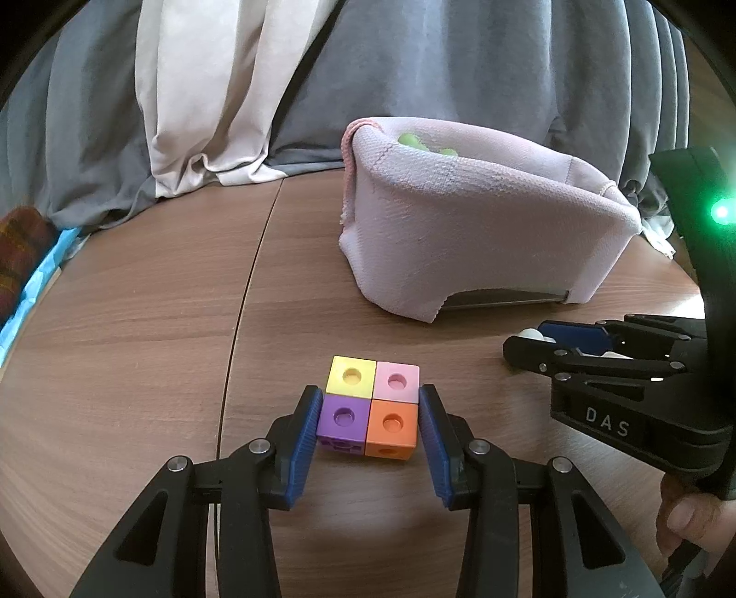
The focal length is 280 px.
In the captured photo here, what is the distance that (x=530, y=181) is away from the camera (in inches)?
4.22

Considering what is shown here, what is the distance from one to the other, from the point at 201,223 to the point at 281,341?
225 millimetres

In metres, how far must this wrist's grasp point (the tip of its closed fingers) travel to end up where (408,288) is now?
0.066

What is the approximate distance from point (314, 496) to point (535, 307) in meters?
0.210

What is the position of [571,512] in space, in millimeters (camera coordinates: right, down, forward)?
(50, 47, 44)

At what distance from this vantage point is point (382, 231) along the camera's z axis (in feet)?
0.464

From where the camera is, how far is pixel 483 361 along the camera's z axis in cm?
16.8

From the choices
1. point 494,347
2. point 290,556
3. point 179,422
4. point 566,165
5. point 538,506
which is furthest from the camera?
point 566,165

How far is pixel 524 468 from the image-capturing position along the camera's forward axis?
67 mm

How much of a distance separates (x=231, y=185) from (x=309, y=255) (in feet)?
0.871

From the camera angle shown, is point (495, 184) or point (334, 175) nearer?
point (495, 184)

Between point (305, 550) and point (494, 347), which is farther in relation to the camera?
point (494, 347)

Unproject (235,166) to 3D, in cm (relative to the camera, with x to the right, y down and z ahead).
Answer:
(-21.2, -24.4, 37.1)

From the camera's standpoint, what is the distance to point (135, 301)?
0.191 meters

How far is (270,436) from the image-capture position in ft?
0.281

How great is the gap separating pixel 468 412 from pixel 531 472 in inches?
3.07

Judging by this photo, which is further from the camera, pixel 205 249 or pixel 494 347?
pixel 205 249

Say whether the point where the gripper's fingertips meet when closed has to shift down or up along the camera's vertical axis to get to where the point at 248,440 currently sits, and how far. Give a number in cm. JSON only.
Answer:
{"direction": "down", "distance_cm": 2.6}

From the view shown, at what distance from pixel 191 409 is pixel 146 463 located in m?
0.045

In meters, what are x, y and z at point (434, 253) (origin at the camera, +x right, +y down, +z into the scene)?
(0.034, -0.034, 0.141)

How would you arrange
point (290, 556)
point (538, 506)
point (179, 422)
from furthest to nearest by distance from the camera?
point (179, 422) → point (290, 556) → point (538, 506)

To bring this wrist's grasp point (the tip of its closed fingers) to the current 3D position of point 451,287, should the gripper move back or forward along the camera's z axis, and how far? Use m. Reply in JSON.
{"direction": "forward", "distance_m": 0.031}

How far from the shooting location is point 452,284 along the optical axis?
0.160 m

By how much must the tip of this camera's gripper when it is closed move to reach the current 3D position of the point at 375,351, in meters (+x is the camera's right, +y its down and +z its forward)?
(0.004, -0.016, 0.039)

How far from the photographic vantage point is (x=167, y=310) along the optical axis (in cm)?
18.5

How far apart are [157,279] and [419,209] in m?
0.240

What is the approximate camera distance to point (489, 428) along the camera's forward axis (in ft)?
0.445
